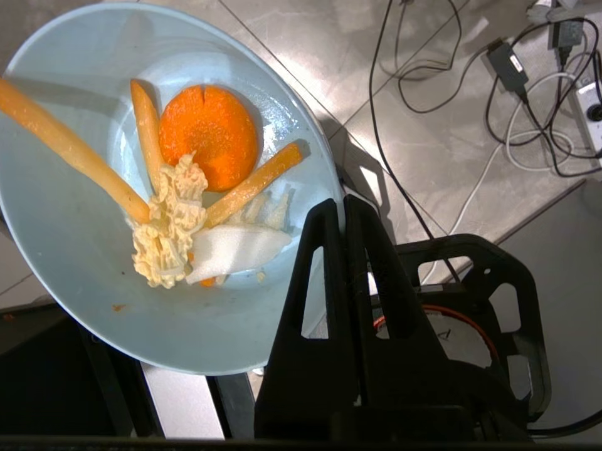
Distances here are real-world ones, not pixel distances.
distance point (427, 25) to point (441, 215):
0.501 meters
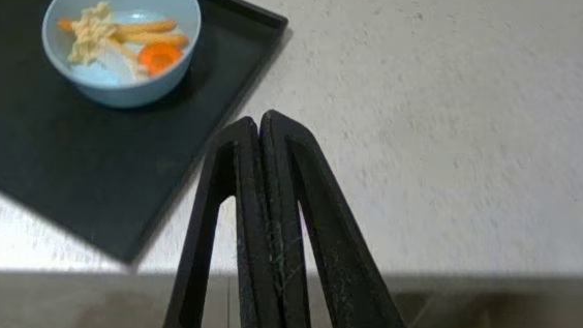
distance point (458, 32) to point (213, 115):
0.220 meters
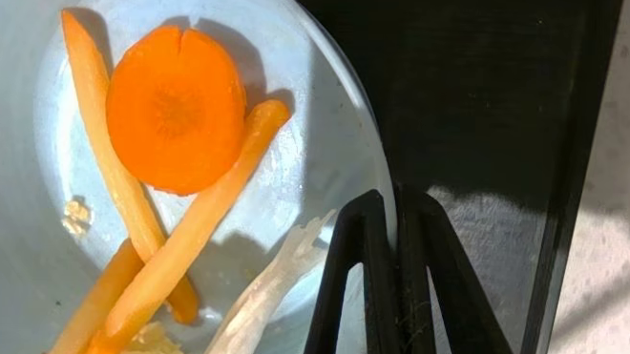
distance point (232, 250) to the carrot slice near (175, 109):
0.045 meters
